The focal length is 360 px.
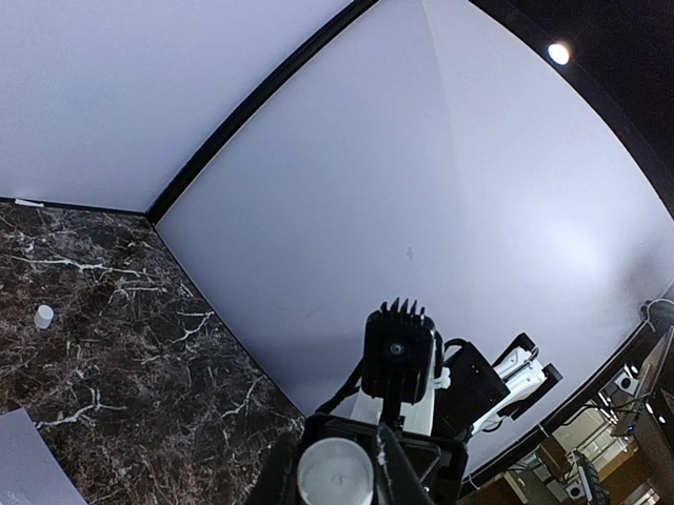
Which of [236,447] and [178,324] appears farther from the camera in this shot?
[178,324]

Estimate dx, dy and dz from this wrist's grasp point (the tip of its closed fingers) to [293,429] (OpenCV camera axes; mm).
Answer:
(-70, 289, 558)

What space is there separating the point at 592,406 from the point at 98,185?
3.886 feet

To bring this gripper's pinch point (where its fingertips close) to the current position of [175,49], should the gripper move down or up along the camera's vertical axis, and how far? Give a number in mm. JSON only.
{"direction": "up", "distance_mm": 416}

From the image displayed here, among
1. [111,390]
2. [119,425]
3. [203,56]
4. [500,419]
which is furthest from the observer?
[203,56]

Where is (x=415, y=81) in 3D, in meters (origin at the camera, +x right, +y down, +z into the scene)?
(0.194, -0.384, 0.726)

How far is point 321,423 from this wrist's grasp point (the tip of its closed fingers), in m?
0.13

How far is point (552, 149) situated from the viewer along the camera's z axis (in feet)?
2.14

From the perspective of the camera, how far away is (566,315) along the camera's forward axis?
648 mm

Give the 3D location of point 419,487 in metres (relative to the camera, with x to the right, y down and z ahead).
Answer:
(0.019, 0.048, 0.062)

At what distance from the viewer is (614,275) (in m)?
0.62

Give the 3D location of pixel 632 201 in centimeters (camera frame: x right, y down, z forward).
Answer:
(67.8, -11.8, 60.1)

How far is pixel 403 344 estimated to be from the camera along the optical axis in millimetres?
183

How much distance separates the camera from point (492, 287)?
69.1 cm

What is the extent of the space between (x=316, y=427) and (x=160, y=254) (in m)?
0.66

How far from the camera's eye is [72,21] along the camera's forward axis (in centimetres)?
33.9

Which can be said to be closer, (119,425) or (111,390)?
(119,425)

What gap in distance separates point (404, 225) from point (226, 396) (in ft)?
1.57

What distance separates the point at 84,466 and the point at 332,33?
94.0cm

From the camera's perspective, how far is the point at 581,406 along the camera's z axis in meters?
0.62

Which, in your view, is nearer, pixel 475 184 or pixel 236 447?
pixel 236 447

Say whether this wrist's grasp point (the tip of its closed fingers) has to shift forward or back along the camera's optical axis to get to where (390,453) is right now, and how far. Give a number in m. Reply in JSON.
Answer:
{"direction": "back", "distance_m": 0.017}

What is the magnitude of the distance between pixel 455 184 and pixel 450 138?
0.332ft

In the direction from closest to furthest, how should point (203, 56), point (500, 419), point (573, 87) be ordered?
1. point (500, 419)
2. point (203, 56)
3. point (573, 87)

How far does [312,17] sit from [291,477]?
872 millimetres

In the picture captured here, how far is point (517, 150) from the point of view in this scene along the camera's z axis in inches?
26.49

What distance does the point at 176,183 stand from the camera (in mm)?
849
